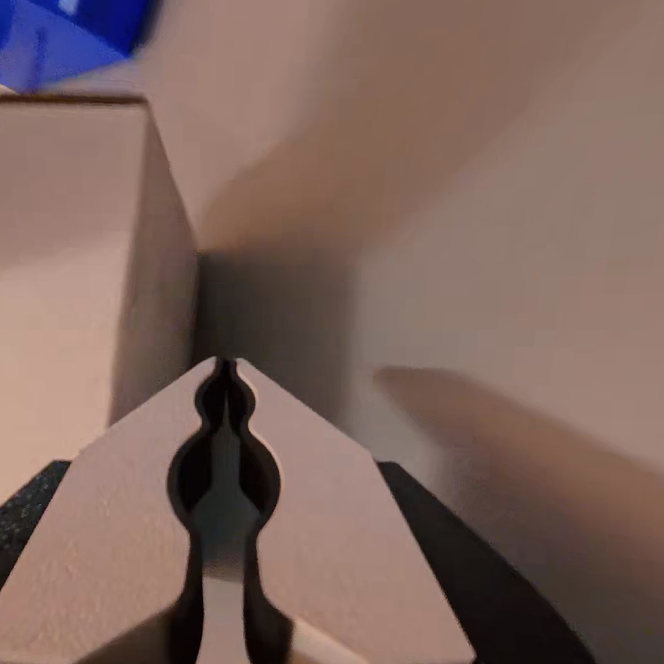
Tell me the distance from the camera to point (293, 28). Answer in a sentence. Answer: It's roughly 25.9 centimetres from the lens.
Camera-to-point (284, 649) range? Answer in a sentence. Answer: That's 6.5 centimetres.
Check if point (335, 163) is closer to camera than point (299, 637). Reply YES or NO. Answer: NO
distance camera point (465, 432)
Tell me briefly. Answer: 15.8 centimetres.
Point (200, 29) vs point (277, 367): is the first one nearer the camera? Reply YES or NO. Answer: NO
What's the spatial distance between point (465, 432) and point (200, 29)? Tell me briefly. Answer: roughly 27.7 centimetres
